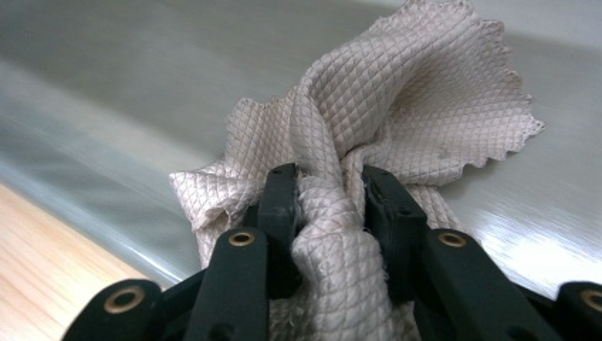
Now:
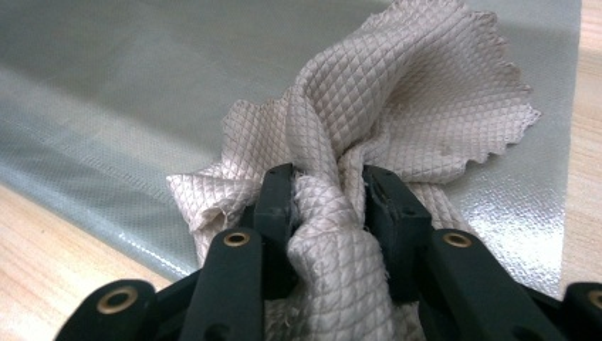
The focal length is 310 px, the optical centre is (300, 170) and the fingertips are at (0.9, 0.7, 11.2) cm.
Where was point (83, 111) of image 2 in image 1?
[100, 116]
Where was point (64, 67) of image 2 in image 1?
[82, 70]
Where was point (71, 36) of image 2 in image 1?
[89, 37]
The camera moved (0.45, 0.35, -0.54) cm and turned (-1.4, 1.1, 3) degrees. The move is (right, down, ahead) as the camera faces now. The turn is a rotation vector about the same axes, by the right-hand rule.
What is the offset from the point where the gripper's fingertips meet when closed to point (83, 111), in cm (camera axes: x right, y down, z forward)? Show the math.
Same point in image 1: (100, 116)
Lens distortion: small
Without the rotation = (100, 116) rotated by (1.4, -1.1, -3) degrees = (88, 118)
Parallax in y = 118 - 111 = 7 px, too small to triangulate
Depth: about 16.0 cm
Right of the camera: about -11.4 cm
Down from the camera: about -3.1 cm
Offset = (right, down, depth) - fingertips = (-11.4, -3.1, 16.0) - (0.9, 0.7, 11.2) = (-12.3, -3.8, 4.8) cm
If I closed now, would that point be between the fingertips? no
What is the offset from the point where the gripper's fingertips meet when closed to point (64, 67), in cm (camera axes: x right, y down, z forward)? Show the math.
Same point in image 1: (82, 70)
Lens distortion: small
Without the rotation = (82, 70) rotated by (1.4, -1.1, -3) degrees = (66, 72)
Parallax in y = 72 - 67 = 5 px, too small to triangulate
Depth: about 18.2 cm
Right of the camera: about -14.0 cm
Down from the camera: about -6.1 cm
Offset = (right, down, depth) - fingertips = (-14.0, -6.1, 18.2) - (0.9, 0.7, 11.2) = (-14.9, -6.8, 7.0) cm
If I closed now, would that point be between the fingertips? no
